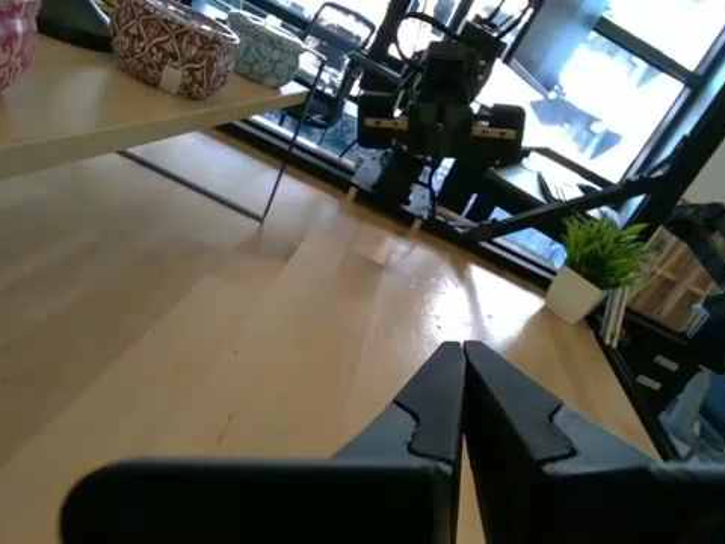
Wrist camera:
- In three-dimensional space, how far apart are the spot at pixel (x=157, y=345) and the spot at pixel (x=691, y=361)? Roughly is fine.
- 83 cm
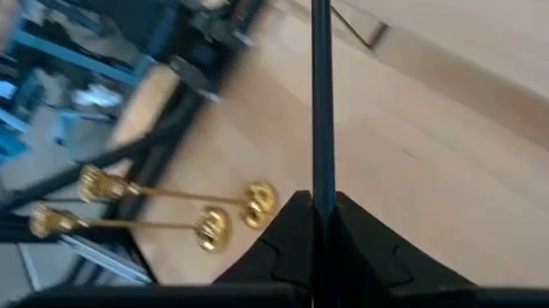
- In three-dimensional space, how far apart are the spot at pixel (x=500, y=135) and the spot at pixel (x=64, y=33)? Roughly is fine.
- 181 cm
